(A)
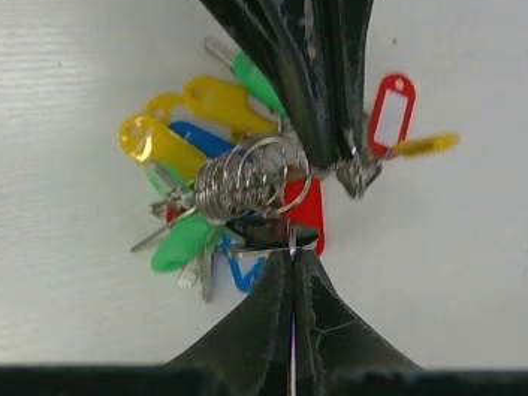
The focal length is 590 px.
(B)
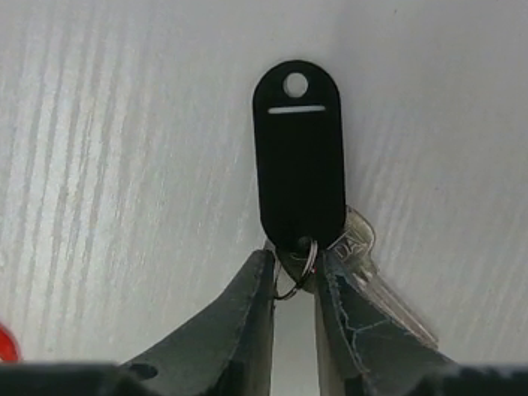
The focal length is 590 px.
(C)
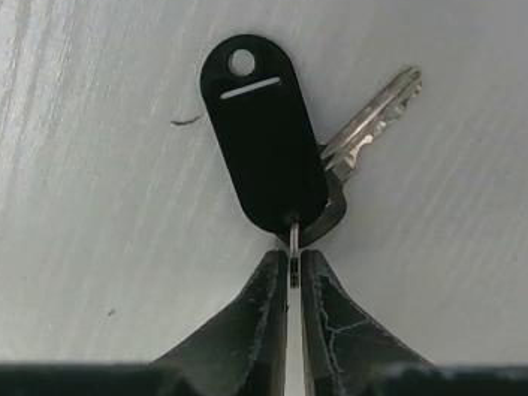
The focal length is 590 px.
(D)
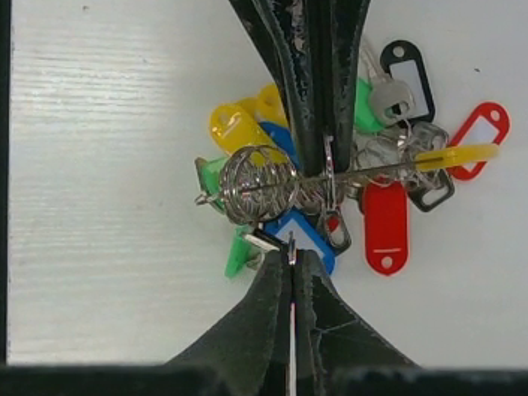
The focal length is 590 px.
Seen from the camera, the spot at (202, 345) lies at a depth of 87 millimeters.
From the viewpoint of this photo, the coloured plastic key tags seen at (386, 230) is 289 millimeters away.
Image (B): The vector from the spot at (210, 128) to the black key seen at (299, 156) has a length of 24 millimeters.
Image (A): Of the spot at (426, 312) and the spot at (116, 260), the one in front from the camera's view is the spot at (116, 260).
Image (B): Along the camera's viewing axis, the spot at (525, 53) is 143 millimeters out.
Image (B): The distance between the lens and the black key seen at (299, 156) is 147 millimeters.
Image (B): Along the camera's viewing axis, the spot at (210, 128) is 149 millimeters out.
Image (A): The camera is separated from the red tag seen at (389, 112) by 314 millimeters.
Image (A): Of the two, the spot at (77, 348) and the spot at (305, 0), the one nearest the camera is the spot at (305, 0).
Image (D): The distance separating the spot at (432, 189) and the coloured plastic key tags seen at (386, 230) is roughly 32 millimeters.
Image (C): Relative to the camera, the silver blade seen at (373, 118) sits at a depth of 140 millimeters.
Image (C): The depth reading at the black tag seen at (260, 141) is 138 millimeters.
